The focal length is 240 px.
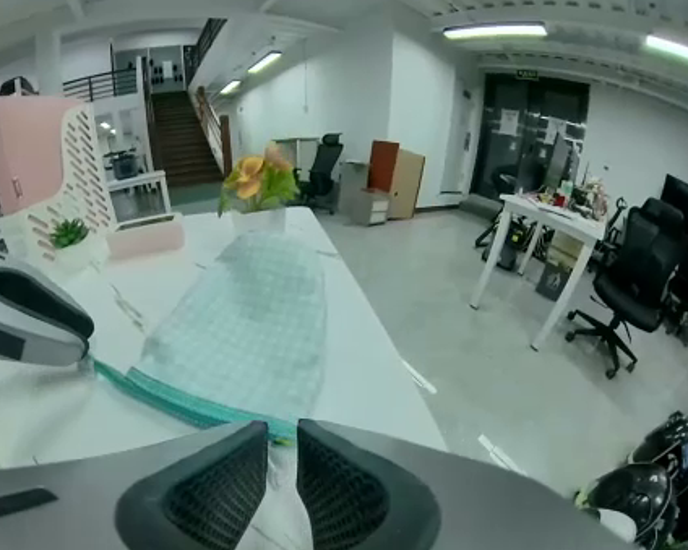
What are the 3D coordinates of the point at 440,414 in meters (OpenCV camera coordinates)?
(0.429, 0.569, 0.940)

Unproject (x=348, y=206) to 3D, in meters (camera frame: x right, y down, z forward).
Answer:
(0.069, -0.900, 3.251)

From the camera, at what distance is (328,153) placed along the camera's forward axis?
307.4 centimetres

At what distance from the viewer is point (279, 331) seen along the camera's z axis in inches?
7.18

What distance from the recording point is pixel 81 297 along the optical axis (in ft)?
0.682

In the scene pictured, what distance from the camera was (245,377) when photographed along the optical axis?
142 millimetres

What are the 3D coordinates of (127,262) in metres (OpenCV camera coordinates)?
(-0.346, -0.030, 0.301)

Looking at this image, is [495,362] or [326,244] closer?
[326,244]

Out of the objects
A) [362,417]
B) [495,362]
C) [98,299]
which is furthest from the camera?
[495,362]

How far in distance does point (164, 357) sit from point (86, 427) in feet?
0.263

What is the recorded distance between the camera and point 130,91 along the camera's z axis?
277.3 cm

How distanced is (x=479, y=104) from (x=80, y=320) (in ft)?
18.339

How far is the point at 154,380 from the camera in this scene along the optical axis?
0.123 metres

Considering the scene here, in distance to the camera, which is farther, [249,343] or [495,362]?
[495,362]

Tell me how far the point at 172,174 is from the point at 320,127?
2.935 m

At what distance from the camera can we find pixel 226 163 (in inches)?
167.78

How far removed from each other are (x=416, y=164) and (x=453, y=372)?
2823mm

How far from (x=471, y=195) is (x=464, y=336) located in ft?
13.237

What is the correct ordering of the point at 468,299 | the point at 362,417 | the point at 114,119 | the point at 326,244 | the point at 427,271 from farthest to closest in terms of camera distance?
the point at 114,119
the point at 427,271
the point at 468,299
the point at 326,244
the point at 362,417

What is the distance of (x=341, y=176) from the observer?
316.8 centimetres

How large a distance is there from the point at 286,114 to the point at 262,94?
96.9cm

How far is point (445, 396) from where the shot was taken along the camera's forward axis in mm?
1021

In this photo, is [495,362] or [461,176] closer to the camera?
[495,362]
